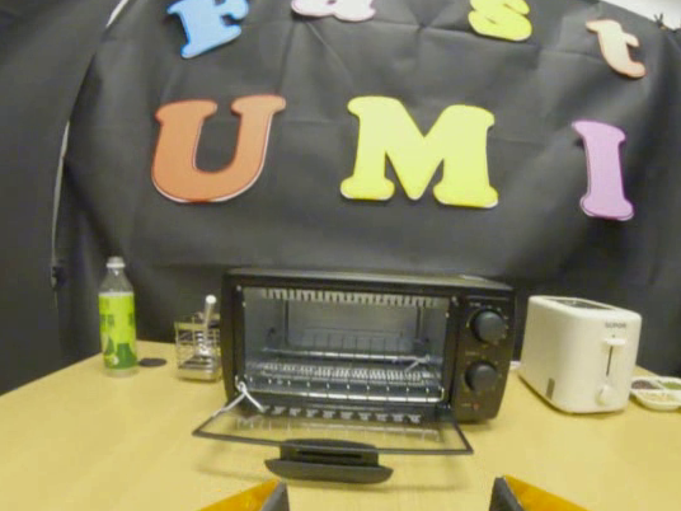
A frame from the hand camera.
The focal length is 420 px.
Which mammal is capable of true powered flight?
The bat.

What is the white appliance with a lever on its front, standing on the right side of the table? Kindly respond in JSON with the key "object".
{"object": "toaster"}

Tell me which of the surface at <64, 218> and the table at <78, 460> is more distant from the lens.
the surface at <64, 218>

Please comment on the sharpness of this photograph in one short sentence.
The photograph is somewhat soft, with fine details slightly blurred.

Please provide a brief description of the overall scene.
Several kitchen items, including a black oven with its door open, are arranged on a light wooden table. Behind them hangs a dark backdrop decorated with large, colourful letters. The tips of a gripper are visible at the bottom edge of the view.

